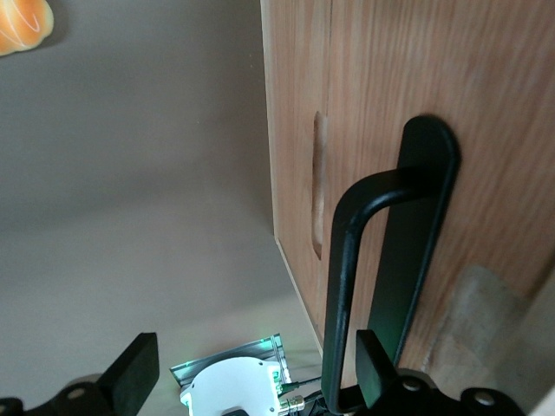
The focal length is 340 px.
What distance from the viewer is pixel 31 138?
1.056ft

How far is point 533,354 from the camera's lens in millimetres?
96

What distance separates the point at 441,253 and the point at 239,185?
31.0 cm

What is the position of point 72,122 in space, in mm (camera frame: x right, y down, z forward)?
(-201, -88, 324)

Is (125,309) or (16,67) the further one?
(125,309)

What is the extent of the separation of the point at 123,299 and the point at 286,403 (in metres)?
0.362

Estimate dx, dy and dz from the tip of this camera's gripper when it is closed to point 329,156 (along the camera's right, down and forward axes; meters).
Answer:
(0.046, -0.090, 0.063)

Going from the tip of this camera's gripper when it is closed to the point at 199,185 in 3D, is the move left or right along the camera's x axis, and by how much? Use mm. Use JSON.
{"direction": "left", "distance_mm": 84}

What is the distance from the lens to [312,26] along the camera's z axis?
0.714 ft

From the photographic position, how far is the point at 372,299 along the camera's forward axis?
7.40 inches

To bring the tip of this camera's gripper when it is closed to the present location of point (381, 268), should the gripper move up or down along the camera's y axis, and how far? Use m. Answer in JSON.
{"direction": "up", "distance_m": 0.024}

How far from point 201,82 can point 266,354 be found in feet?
1.635

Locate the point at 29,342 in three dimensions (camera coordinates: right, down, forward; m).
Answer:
(-0.346, 0.180, 0.463)

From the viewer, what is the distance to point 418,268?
13.9 centimetres

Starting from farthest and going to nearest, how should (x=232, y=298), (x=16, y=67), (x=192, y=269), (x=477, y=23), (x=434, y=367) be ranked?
(x=232, y=298)
(x=192, y=269)
(x=16, y=67)
(x=434, y=367)
(x=477, y=23)

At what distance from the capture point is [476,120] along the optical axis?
4.02 inches

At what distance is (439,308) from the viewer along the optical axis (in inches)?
5.32

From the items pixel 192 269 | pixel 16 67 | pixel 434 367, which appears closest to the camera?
pixel 434 367

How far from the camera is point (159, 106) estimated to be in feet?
1.106

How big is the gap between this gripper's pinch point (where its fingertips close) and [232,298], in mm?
371

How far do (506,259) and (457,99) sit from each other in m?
0.052

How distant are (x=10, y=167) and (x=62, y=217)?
2.75 inches

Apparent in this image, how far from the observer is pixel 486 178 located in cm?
10.2

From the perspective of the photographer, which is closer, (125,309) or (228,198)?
(228,198)

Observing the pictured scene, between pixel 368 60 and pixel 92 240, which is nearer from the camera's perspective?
pixel 368 60

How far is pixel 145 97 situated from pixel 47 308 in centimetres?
31.4

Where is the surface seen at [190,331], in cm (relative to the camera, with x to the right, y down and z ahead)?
(-14.4, 19.0, 53.8)
